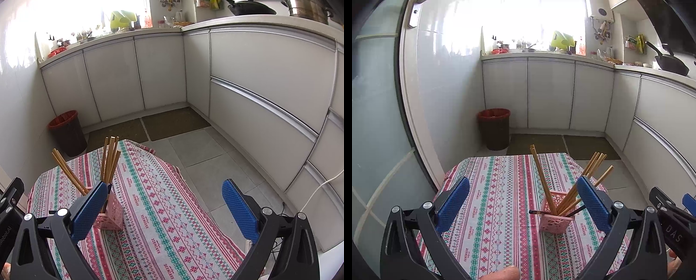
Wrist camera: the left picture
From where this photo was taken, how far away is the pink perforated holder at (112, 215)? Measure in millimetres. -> About 252 mm.
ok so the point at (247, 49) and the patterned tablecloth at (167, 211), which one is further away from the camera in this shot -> The point at (247, 49).
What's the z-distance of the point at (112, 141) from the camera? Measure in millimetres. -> About 244 mm.
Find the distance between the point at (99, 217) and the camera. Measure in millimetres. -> About 235 mm.
